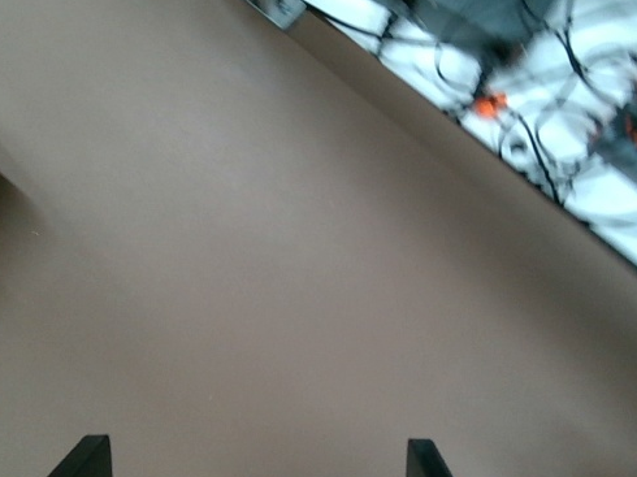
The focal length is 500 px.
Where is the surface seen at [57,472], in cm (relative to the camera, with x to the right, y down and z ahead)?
(-6.5, 5.9, 12.0)

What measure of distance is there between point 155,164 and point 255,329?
0.725 feet

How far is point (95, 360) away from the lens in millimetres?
547

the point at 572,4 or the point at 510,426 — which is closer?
the point at 510,426

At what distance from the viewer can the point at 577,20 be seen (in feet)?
1.919

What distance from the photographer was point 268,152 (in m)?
0.576

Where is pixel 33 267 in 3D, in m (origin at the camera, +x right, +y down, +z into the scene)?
(-0.328, 0.033, 0.560)

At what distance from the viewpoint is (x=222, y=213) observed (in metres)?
0.568

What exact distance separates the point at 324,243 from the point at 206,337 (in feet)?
0.551

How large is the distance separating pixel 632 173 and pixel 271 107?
0.403 meters

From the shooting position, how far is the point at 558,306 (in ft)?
1.815

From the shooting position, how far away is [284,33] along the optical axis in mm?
593

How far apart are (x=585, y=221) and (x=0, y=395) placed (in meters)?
0.683

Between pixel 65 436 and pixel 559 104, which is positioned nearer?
pixel 65 436

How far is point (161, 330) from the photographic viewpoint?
55.2 centimetres

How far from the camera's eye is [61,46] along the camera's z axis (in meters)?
0.592

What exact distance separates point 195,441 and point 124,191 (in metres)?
0.293

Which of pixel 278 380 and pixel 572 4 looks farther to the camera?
pixel 572 4

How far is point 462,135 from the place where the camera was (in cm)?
57.7

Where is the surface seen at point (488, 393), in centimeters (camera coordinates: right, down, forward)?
(18.3, 16.8, 54.2)

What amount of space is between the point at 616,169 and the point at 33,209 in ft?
2.152
